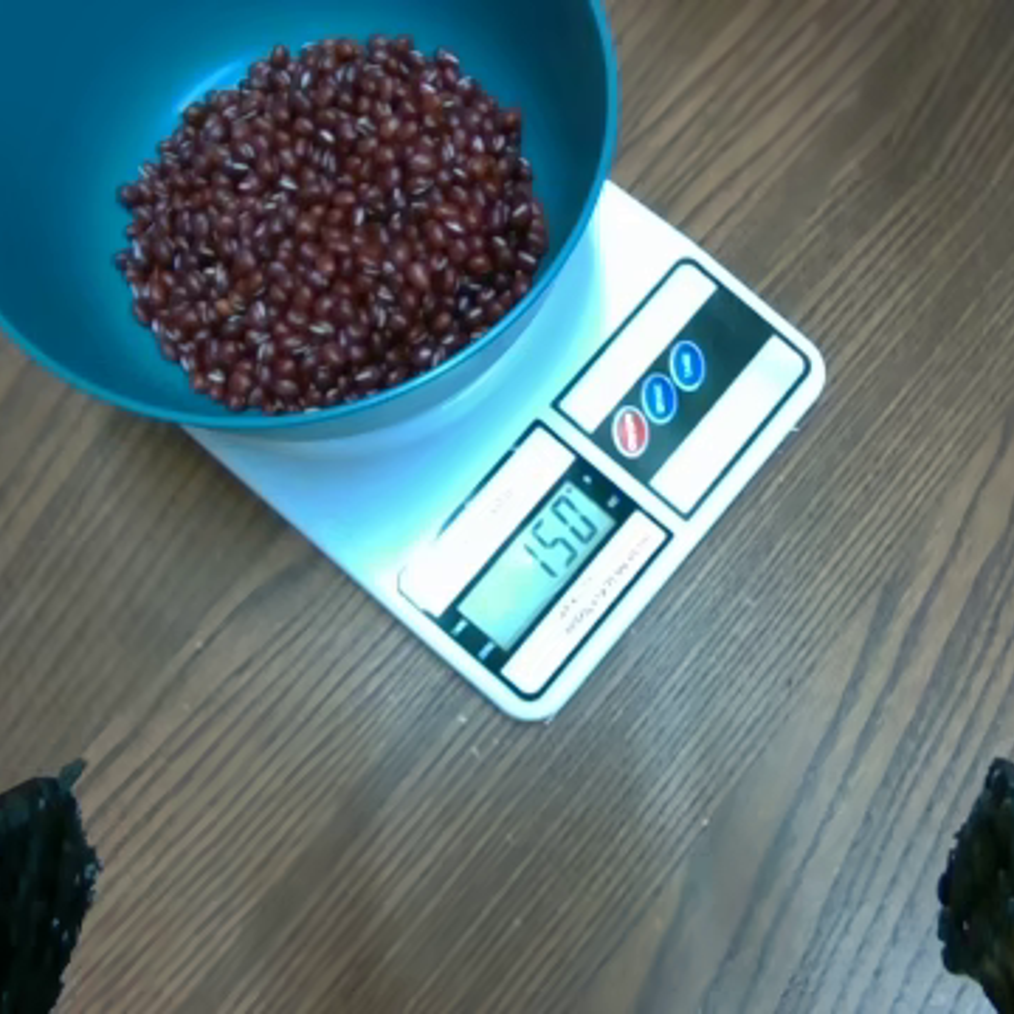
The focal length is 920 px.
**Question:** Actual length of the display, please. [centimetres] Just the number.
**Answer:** 5.2

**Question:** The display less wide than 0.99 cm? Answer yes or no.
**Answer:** no

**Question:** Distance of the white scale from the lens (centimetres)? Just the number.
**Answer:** 28.1

